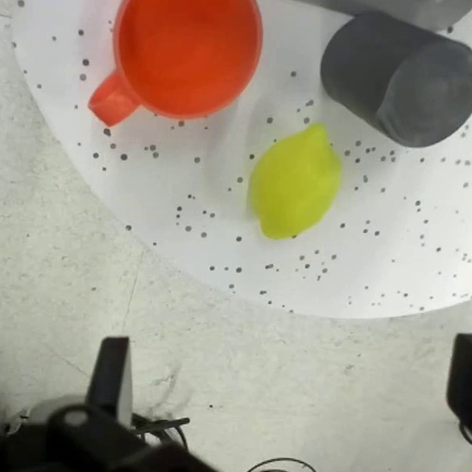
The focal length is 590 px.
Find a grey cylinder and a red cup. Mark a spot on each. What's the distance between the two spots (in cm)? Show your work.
Grey cylinder: pixel (395, 78), depth ≈ 22.3 cm
Red cup: pixel (188, 57), depth ≈ 23.8 cm
Offset in the image plane ≈ 8.0 cm
Depth offset = 23.8 − 22.3 = 1.5 cm
Straight-line distance = √(offset in the image plane² + depth offset²) = √(8.0² + 1.5²) = 8.1 cm
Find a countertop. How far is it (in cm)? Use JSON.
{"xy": [436, 261], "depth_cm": 35.0}
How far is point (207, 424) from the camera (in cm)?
111.9
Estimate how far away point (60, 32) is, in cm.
25.0
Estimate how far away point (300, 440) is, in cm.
120.0
